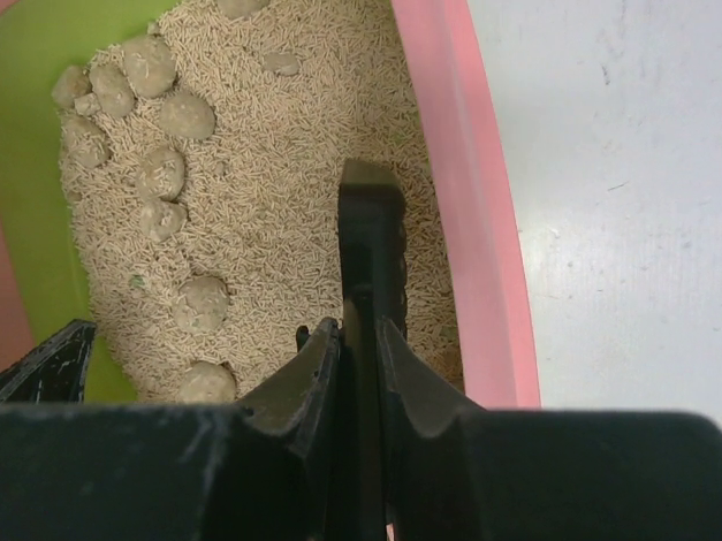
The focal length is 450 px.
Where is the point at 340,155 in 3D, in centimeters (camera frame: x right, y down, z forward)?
(-1.3, -7.1, 28.0)

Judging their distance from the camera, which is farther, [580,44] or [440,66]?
[580,44]

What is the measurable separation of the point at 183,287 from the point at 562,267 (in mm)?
244

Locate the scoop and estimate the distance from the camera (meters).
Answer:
(371, 237), 0.174 meters

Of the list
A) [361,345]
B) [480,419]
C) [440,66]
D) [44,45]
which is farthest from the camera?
[44,45]

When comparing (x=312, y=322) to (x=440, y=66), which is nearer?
(x=440, y=66)

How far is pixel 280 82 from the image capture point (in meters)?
0.272

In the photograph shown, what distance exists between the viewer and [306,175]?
0.930 ft

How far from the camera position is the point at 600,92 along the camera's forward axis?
27.4cm

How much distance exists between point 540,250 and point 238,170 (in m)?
0.202

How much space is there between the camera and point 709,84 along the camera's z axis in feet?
0.868

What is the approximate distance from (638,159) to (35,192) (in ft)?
1.222

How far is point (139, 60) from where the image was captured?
10.65 inches

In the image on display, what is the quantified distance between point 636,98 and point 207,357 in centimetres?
31.7

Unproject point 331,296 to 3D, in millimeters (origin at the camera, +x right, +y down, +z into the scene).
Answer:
(-19, 17, 292)

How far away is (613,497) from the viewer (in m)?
0.029

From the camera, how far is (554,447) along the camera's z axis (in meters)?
0.032

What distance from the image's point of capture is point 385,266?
6.92 inches
